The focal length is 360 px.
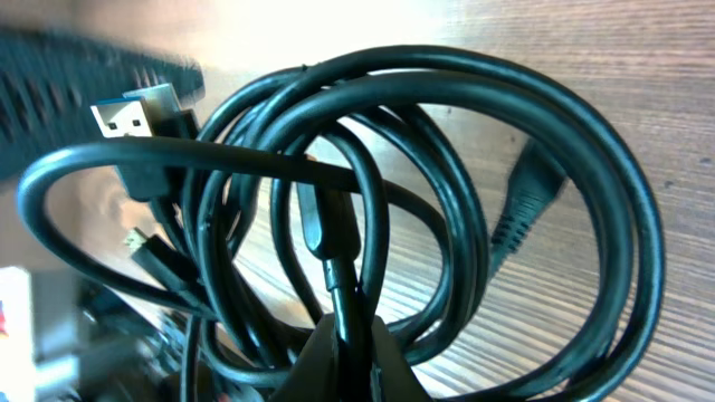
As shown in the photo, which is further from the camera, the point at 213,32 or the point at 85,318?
the point at 85,318

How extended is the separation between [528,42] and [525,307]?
0.180 meters

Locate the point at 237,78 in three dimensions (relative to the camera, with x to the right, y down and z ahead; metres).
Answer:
(-0.134, -0.140, 0.416)

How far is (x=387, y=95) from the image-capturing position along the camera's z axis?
0.093 meters

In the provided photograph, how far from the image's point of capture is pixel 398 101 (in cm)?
9.5

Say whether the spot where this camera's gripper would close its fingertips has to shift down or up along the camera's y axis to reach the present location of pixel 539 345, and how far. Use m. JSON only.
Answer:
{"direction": "down", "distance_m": 0.066}

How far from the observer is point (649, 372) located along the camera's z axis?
21.4cm

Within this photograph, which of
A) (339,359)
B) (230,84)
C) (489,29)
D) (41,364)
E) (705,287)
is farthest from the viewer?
(41,364)

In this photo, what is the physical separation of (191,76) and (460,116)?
183mm

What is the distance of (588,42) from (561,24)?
0.068 feet

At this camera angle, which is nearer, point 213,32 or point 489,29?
point 489,29

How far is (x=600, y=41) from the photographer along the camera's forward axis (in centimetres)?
21.4

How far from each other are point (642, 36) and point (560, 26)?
4.4cm

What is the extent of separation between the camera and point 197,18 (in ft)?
1.485

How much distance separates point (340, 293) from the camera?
9.1 centimetres

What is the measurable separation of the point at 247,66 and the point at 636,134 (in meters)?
0.362

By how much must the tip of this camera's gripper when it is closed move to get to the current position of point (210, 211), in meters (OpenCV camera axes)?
(-0.046, -0.031, 0.022)

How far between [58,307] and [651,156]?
2.596 meters

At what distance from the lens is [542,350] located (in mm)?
248

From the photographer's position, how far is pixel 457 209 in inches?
4.08

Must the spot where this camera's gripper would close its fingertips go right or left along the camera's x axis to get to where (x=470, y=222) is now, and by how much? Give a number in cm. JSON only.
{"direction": "right", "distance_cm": 3.4}

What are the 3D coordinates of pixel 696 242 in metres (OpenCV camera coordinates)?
(0.188, 0.023, 0.197)

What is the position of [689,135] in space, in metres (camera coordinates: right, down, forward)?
(0.183, -0.035, 0.195)

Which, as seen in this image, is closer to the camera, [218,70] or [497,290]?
[497,290]

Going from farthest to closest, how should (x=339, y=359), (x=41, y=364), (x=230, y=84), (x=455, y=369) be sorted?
(x=41, y=364) → (x=230, y=84) → (x=455, y=369) → (x=339, y=359)

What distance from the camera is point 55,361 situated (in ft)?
6.650

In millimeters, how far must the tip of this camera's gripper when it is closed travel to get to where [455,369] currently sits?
233
